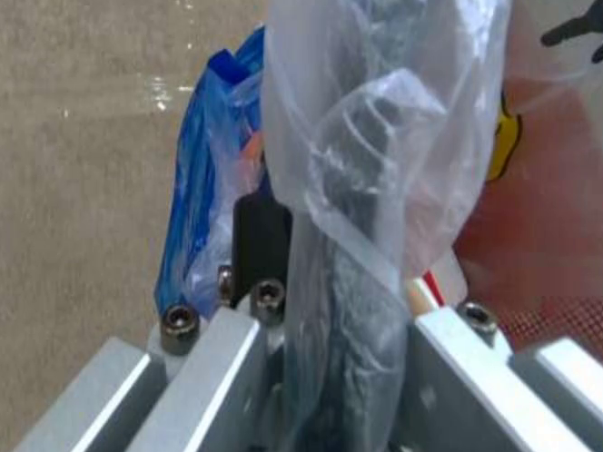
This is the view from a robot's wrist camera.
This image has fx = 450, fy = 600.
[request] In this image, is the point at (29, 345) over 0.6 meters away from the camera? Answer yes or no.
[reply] no
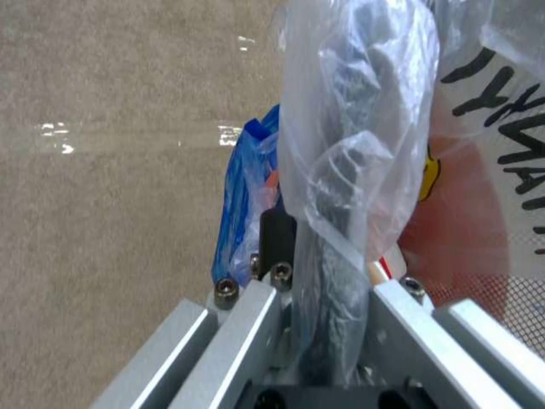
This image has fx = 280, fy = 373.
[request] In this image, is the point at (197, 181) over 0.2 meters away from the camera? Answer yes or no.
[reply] yes
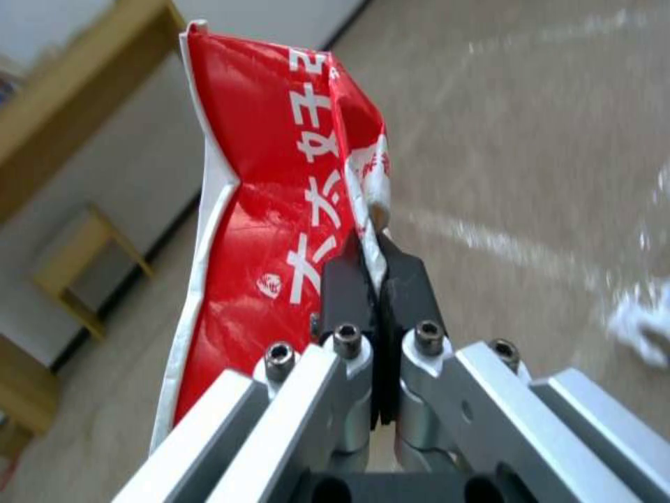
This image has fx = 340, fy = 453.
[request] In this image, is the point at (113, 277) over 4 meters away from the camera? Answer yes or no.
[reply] no
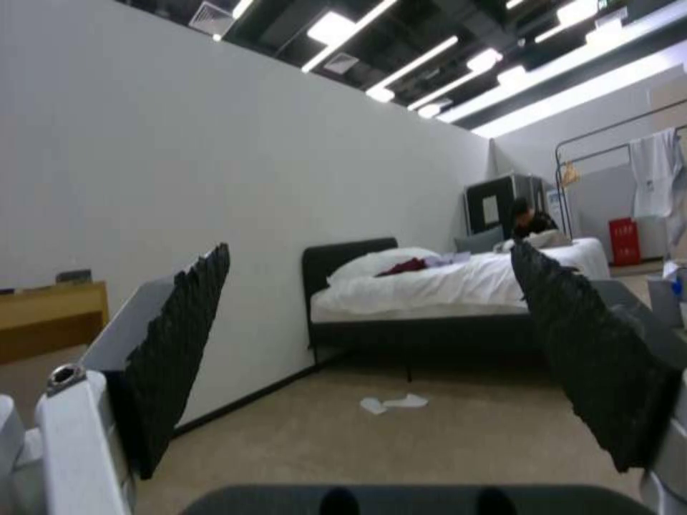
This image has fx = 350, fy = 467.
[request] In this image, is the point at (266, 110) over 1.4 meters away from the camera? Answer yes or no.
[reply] yes
